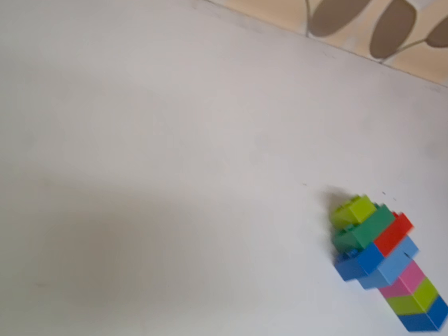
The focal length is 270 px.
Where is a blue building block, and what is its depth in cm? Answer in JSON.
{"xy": [397, 262], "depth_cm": 26.7}
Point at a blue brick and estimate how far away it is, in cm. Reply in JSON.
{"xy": [357, 264], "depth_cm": 26.0}
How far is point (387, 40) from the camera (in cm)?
46.7
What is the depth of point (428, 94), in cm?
47.9
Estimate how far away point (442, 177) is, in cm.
39.6
